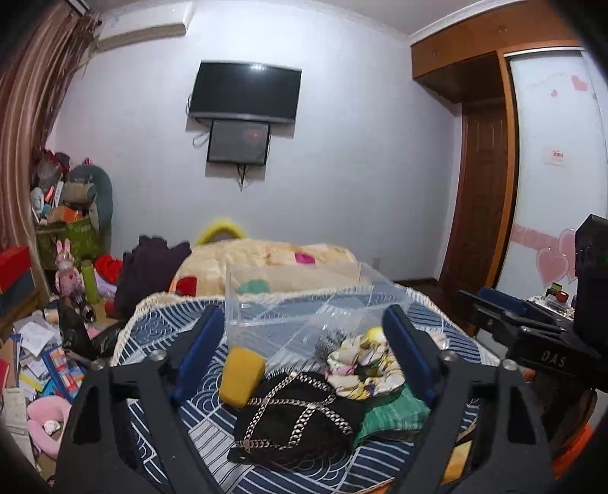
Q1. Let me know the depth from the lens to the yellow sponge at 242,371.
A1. 8.3in.

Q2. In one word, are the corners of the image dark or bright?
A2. Dark

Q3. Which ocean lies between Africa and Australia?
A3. The Indian Ocean

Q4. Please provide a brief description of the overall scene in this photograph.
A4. The photograph shows a cluttered room in which a clear plastic container and several soft items rest on a surface covered with a blue and white patterned cloth. Two dark screens are mounted on the pale wall behind, with a wooden door to the right and a crowded pile of belongings to the left. Dark mechanical gripper parts are visible in the foreground.

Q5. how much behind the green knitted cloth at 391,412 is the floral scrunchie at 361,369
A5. 1.9in.

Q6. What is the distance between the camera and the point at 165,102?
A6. 46.9in.

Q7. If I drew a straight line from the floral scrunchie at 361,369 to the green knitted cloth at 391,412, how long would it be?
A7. 2.4in.

